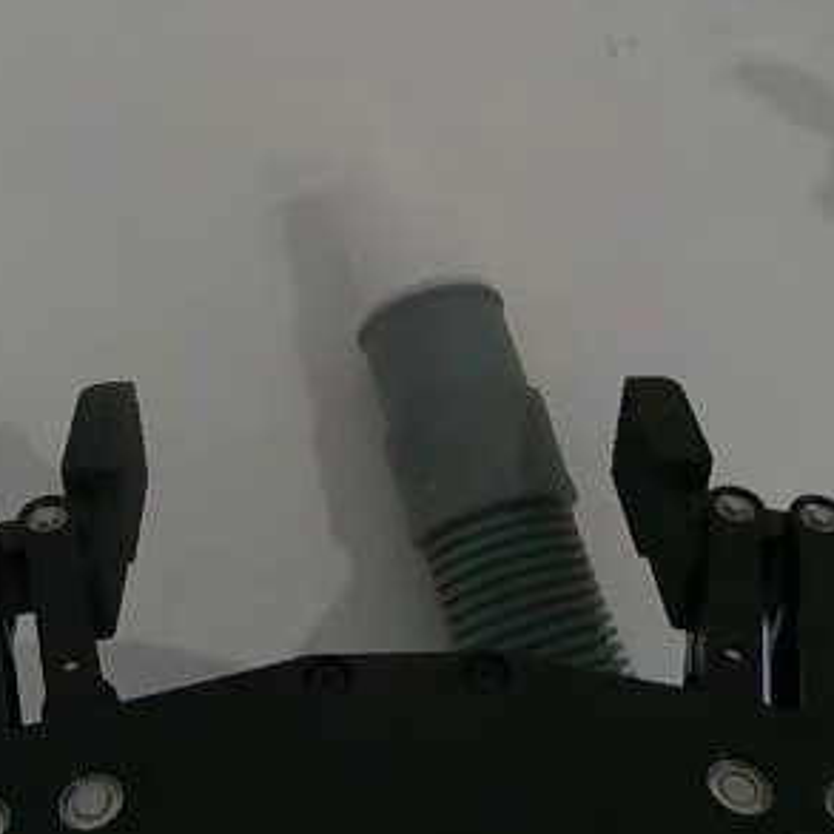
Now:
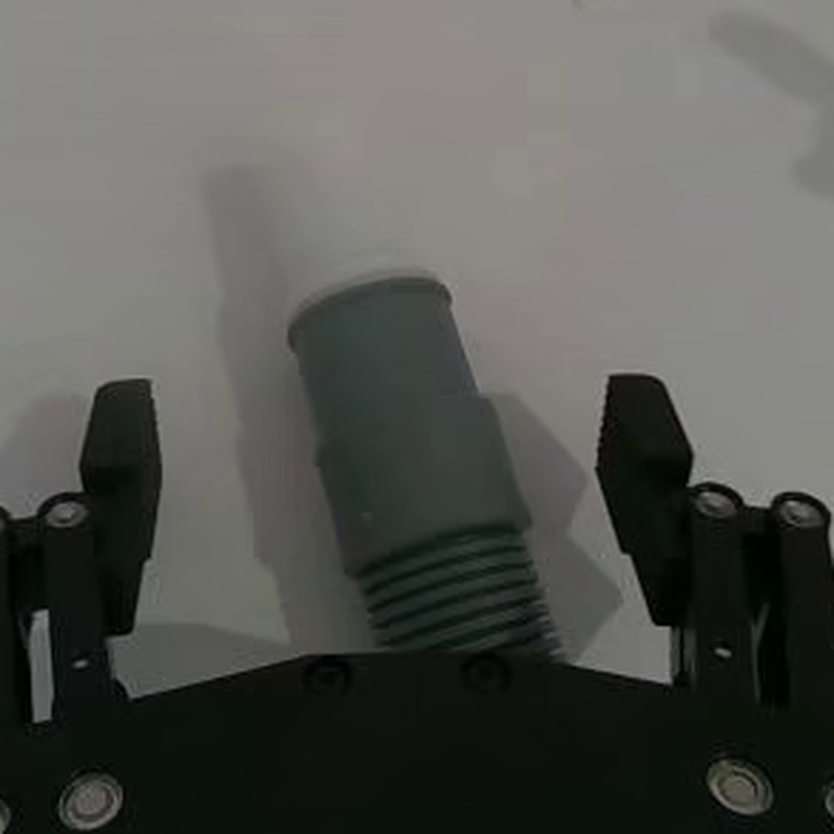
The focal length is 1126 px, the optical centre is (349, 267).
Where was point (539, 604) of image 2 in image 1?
[586, 564]
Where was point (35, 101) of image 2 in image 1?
[128, 138]
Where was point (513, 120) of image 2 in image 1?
[556, 153]
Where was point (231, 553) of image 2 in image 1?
[308, 533]
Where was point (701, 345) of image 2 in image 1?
[730, 352]
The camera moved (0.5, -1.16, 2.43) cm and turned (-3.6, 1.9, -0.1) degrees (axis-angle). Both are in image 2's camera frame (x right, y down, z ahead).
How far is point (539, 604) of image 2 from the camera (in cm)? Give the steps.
In image 1: (586, 564)
Lens distortion: small
Without the rotation = (586, 564) rotated by (3.6, -1.9, 0.1) degrees = (544, 488)
Disparity in y = 488 - 604 = -116 px
Pixels from centre = 488 - 267 = 221 px
Depth = (focal length * move down - pixels from centre * move ahead) / disparity = (1126 * (-1.16) - 221 * 2.43) / (-116) = (-1306.16 - 537.03) / (-116) = -1843.19 / (-116) = 15.9 cm
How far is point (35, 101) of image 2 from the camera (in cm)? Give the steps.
In image 1: (128, 138)
Lens distortion: small
Without the rotation = (128, 138) rotated by (3.6, -1.9, 0.1) degrees = (87, 64)
Disparity in x = 87 - 35 = 52 px
Pixels from centre = 87 - 349 = -262 px
Depth = (focal length * move right - pixels from centre * move ahead) / disparity = (1126 * 0.5 - (-262) * 2.43) / 52 = (563 - (-636.66)) / 52 = 1199.66 / 52 = 23.1 cm
